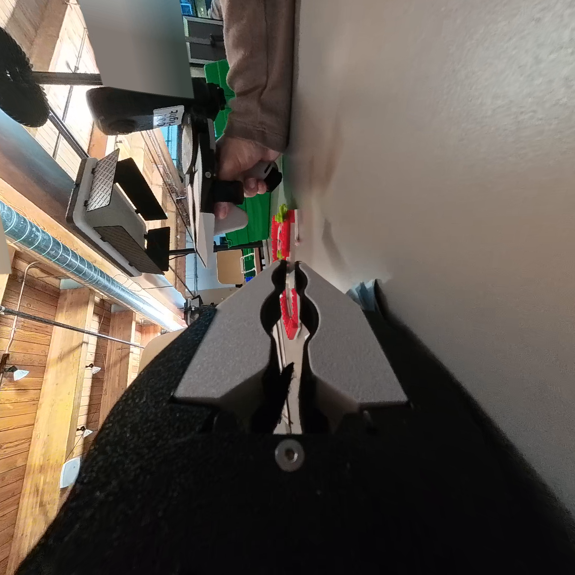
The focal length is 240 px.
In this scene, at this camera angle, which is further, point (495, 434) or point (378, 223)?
point (378, 223)

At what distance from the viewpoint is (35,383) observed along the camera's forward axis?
9.285 ft

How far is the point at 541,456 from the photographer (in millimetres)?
51

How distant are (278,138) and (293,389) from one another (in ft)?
1.196

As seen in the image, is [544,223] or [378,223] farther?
[378,223]

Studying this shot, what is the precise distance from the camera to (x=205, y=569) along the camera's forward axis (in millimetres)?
37

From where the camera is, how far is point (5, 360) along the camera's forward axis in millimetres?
2467

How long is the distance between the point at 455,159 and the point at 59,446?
13.675ft

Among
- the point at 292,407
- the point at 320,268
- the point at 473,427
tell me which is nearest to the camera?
the point at 473,427

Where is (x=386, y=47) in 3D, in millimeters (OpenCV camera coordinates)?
(36, -88, 88)

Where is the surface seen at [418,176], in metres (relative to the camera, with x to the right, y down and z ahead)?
(0.043, -0.036, 0.078)

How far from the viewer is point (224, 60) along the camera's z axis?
432mm

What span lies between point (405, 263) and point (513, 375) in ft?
0.148

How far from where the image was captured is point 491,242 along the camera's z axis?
0.057 meters

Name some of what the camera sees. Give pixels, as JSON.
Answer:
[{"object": "red plate assembly", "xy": [291, 317]}]

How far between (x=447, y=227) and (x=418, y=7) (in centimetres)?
6.7

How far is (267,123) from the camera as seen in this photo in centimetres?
24.2

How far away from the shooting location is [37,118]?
1281mm
